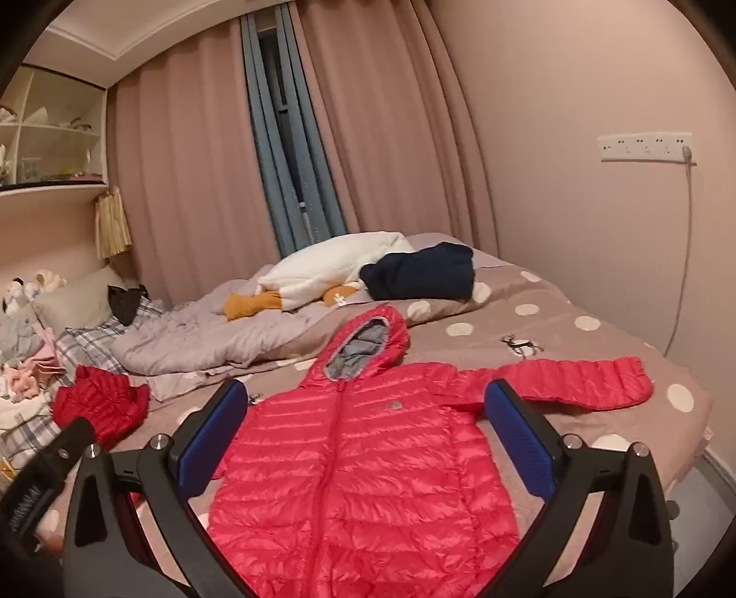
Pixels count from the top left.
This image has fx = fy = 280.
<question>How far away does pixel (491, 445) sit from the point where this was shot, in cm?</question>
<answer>Its depth is about 34 centimeters.</answer>
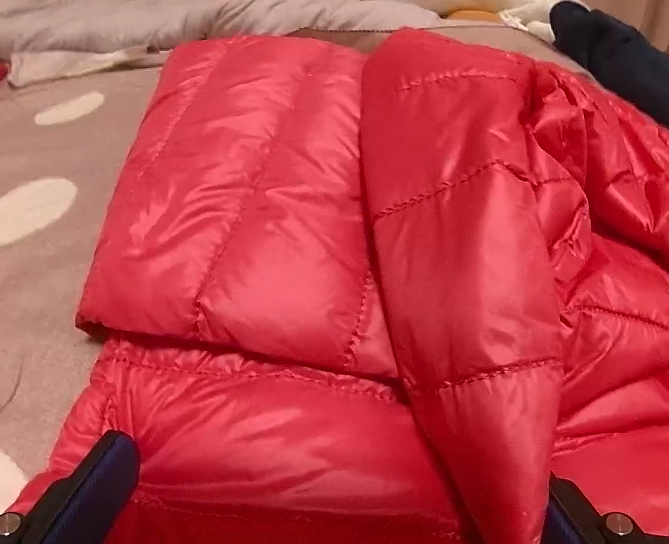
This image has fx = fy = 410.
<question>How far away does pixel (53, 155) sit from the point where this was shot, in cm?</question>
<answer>Its depth is about 22 centimeters.</answer>
